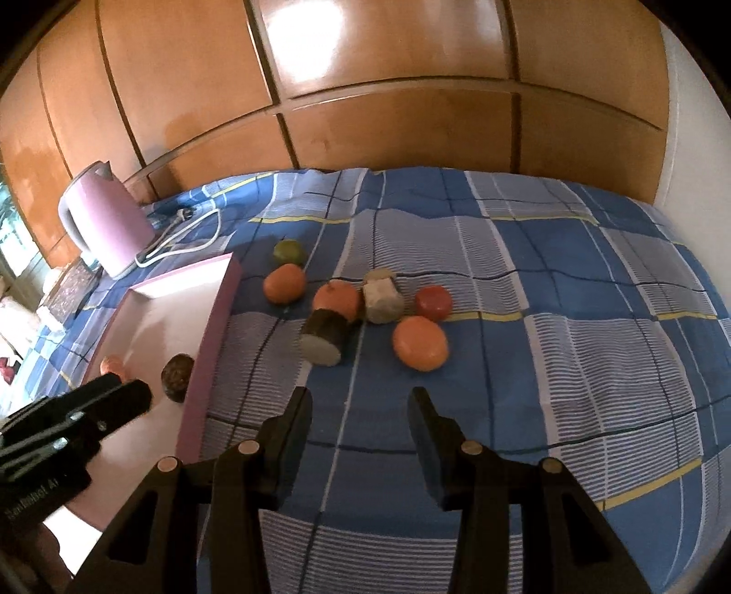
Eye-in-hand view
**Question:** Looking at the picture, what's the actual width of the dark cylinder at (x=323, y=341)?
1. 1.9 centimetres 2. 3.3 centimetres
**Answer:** 2.

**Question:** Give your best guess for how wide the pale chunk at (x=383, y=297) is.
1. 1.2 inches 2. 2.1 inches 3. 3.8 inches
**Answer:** 1.

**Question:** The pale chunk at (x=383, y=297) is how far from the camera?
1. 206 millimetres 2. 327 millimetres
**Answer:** 1.

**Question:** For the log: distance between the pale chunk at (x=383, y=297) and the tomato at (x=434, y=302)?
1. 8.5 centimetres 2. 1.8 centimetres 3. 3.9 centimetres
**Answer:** 3.

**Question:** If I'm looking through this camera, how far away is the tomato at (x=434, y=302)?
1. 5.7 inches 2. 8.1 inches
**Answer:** 2.

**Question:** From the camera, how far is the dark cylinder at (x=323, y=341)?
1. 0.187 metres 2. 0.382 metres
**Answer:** 1.

